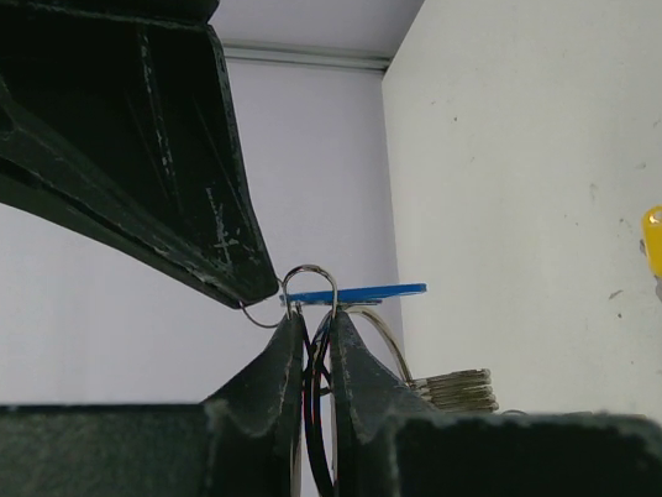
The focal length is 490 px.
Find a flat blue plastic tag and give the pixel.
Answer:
(378, 292)

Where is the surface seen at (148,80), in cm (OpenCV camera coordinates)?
(-4.8, -4.4, 12.7)

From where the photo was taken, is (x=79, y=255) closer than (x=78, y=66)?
No

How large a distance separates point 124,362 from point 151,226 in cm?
70.3

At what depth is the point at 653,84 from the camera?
0.34 meters

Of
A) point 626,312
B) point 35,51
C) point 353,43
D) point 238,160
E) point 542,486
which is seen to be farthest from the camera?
point 353,43

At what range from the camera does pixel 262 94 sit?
906 millimetres

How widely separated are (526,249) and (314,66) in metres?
0.62

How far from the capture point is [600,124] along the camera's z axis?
0.39 m

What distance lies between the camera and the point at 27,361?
0.72m

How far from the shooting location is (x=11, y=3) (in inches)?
4.05

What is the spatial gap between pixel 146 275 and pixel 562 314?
0.62m

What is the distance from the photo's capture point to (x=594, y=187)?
39.7cm

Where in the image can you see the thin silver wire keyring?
[311,268]

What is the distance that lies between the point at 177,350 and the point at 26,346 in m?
0.22

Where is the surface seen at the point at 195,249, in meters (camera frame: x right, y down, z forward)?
(-0.036, 0.000, 0.129)

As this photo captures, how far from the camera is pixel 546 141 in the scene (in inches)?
17.97

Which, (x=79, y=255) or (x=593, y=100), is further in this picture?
(x=79, y=255)

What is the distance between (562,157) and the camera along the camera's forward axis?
1.429ft
